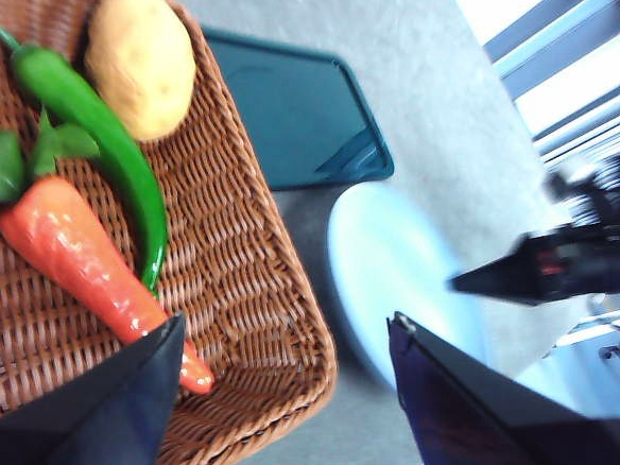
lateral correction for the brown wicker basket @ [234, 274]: left
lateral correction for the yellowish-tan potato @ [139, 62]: left
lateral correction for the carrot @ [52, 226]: left
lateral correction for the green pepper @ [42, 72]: left
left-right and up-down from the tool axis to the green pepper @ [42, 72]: left 14 cm, then up 6 cm
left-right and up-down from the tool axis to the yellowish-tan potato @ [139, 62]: left 9 cm, then up 7 cm
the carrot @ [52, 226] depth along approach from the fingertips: 12 cm
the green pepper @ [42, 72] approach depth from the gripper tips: 18 cm
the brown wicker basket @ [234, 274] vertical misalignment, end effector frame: down 6 cm
